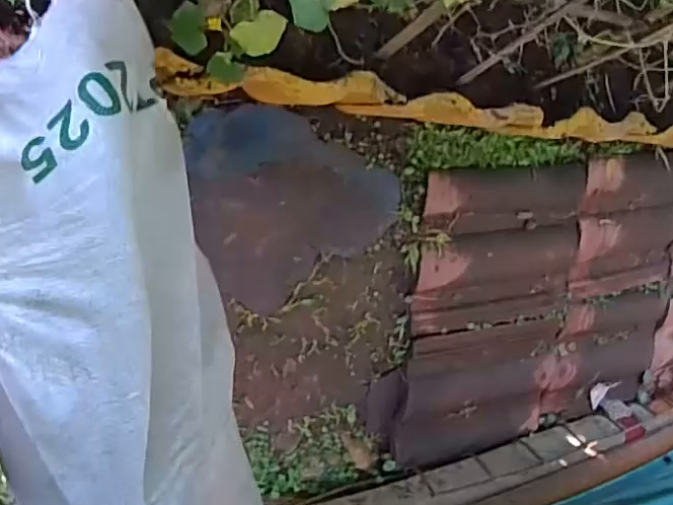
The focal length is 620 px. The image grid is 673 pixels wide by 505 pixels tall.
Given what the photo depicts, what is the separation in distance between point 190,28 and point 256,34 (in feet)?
0.277

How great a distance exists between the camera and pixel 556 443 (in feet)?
4.618

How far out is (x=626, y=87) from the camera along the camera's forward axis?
1.150 meters

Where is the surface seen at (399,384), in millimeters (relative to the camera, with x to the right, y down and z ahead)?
(143, 275, 1297)

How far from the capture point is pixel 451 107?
0.887m

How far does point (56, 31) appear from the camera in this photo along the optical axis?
528 mm

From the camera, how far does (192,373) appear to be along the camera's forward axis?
42.9 centimetres

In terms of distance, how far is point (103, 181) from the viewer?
444 mm

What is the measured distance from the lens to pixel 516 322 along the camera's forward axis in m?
1.356

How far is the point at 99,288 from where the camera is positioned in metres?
0.399

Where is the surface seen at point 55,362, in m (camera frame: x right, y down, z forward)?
(-0.177, 0.075, 0.370)

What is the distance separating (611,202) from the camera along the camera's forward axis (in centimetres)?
134.5

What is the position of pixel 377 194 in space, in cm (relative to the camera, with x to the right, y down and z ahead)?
(7.7, -10.4, 113.8)
